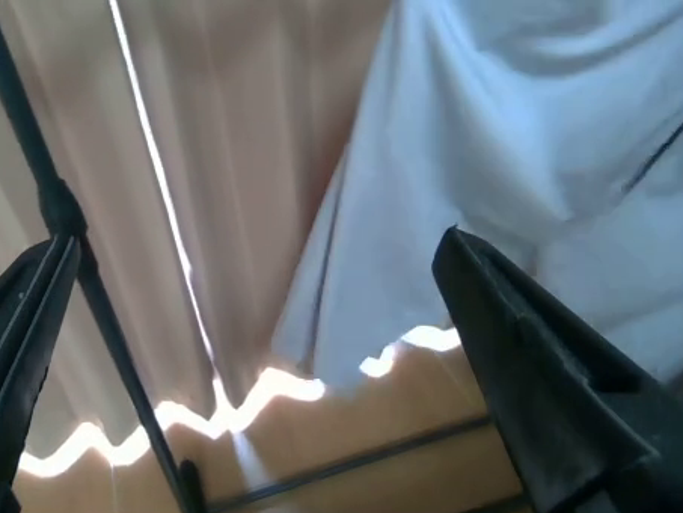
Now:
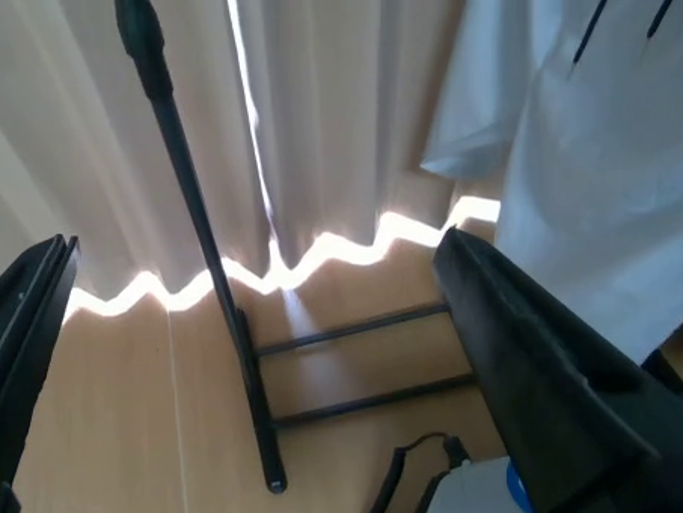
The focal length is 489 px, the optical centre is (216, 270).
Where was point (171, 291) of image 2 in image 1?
[114, 444]
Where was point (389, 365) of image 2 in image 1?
[349, 509]
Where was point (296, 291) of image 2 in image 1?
[245, 434]
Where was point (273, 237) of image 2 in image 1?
[216, 376]
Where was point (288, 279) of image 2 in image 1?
[236, 420]
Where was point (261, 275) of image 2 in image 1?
[208, 417]
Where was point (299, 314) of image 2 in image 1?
[251, 461]
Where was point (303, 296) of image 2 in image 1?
[253, 439]
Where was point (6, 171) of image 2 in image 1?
out of view
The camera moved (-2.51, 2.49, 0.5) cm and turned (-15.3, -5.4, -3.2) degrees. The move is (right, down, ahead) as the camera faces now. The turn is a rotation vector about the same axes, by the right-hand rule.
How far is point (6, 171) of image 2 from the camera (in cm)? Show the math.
In image 1: out of view, so can't triangulate
Estimated depth ≈ 81.0 cm
